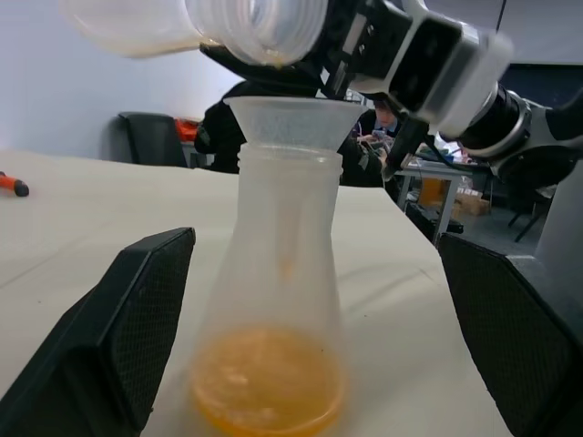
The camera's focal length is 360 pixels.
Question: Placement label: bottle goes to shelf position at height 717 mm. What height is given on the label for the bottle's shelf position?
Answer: 717 mm

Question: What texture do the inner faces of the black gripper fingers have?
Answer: A fine textured grid

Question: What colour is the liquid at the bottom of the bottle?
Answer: Orange

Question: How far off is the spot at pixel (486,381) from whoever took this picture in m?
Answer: 0.08m

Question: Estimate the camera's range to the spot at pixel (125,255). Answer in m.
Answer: 0.07m

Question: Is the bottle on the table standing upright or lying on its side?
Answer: Standing upright

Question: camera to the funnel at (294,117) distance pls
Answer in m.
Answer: 0.13m

